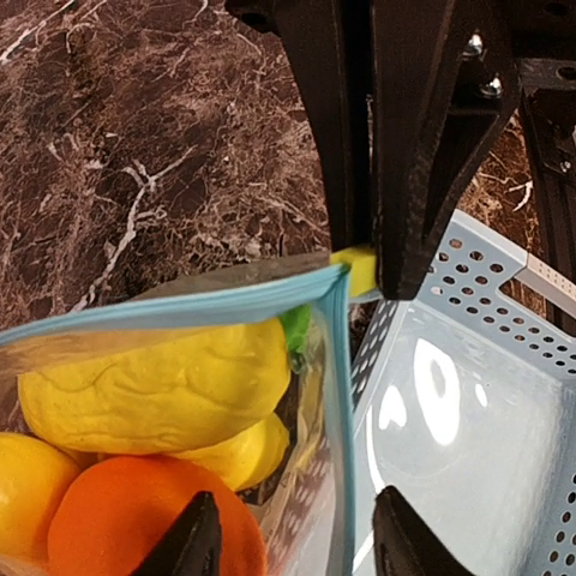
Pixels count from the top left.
What is the two-direction offset between the gripper axis and the orange at pixel <123, 503>?
1) left by 2 inches, down by 1 inch
2) right by 2 inches, down by 1 inch
1
What's the distance from my viewpoint to the orange at pixel <123, 503>?
1) 4 inches
2) 3 inches
1
